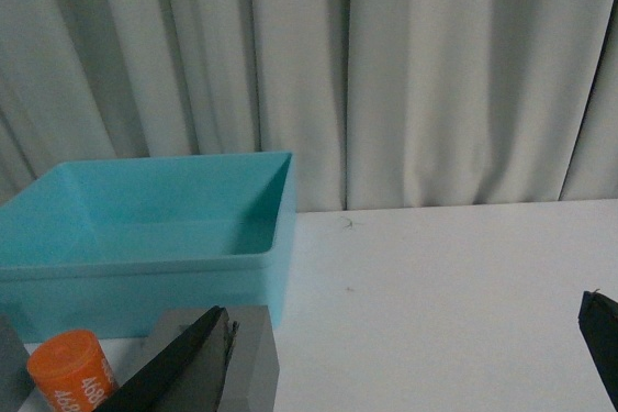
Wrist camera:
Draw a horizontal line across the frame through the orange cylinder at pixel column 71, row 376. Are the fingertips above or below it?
above
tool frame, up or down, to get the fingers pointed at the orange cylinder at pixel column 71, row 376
down
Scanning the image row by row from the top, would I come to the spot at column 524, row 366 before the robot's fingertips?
no
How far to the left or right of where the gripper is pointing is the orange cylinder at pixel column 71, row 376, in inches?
8.4 inches left
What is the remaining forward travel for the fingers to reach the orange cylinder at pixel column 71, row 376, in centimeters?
about 13.8 centimeters
